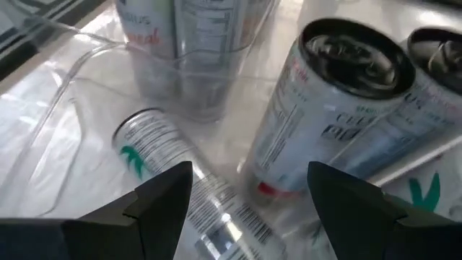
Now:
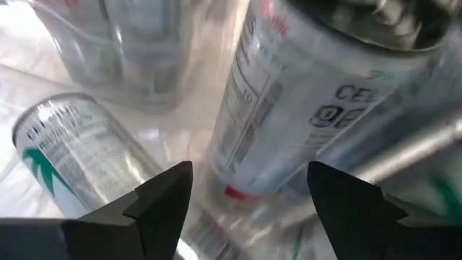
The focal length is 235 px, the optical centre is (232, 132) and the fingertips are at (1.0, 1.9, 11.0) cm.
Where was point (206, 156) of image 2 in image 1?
[247, 157]
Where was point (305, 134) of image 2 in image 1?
[319, 144]
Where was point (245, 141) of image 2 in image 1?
[277, 147]
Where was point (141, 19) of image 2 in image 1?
[203, 55]
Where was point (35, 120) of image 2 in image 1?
[131, 127]
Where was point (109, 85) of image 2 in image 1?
[170, 100]
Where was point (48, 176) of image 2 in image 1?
[138, 167]
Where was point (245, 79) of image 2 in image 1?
[281, 105]
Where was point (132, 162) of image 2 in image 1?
[196, 160]
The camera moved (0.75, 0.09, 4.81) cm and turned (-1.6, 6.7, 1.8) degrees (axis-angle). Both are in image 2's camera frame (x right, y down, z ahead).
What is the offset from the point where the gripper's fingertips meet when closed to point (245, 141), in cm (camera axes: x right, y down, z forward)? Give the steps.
In image 1: (277, 147)
Lens distortion: small
Without the rotation = (277, 147) rotated by (1.6, -6.7, -1.8) degrees = (249, 139)
Disparity in x = 249 - 245 = 4 px, too small to triangulate
Depth: about 11.4 cm
Right of the camera = (x - centre x) * depth / focal length = (245 - 232) * 11.4 / 235 = 0.6 cm
Down from the camera = (y - centre y) * depth / focal length = (141 - 132) * 11.4 / 235 = 0.4 cm
From the fingertips = (right, down, depth) - fingertips = (0.6, 0.4, 11.4) - (1.0, 1.9, 11.0) = (-0.4, -1.5, 0.4) cm
Between the fingers? maybe
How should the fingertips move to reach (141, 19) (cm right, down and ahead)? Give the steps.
In image 1: (203, 55)
Lens distortion: small
Without the rotation = (203, 55) rotated by (1.6, -6.7, -1.8) degrees = (172, 47)
Disparity in x = 172 - 141 = 31 px
Pixels from centre = 172 - 232 = -60 px
Depth = (focal length * move right - pixels from centre * move ahead) / disparity = (235 * 0.75 - (-60) * 4.81) / 31 = (176.25 - (-288.6)) / 31 = 464.85 / 31 = 15.0 cm
Right of the camera = (x - centre x) * depth / focal length = (141 - 232) * 15.0 / 235 = -5.8 cm
Down from the camera = (y - centre y) * depth / focal length = (19 - 132) * 15.0 / 235 = -7.2 cm
From the fingertips = (right, down, depth) - fingertips = (-5.8, -7.2, 15.0) - (1.0, 1.9, 11.0) = (-6.8, -9.1, 4.0) cm
Between the fingers? no
